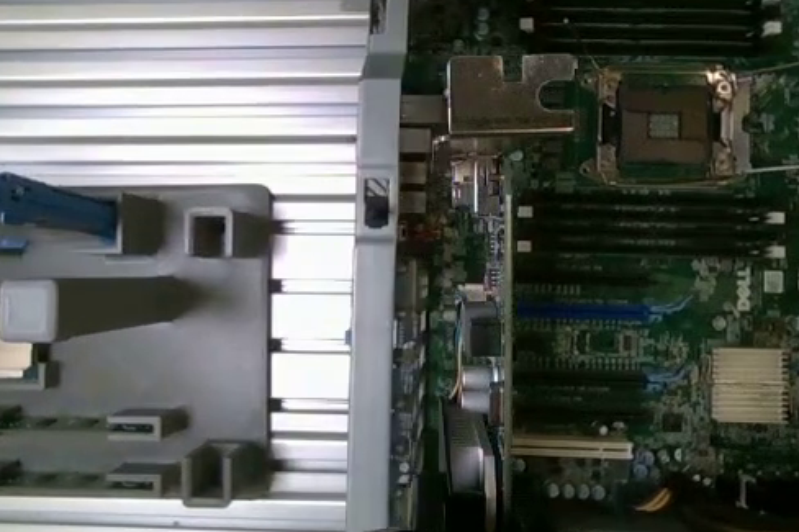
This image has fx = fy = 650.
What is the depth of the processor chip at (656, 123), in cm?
39.6
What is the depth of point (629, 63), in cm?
40.0
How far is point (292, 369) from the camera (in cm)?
42.0
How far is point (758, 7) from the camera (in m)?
0.389
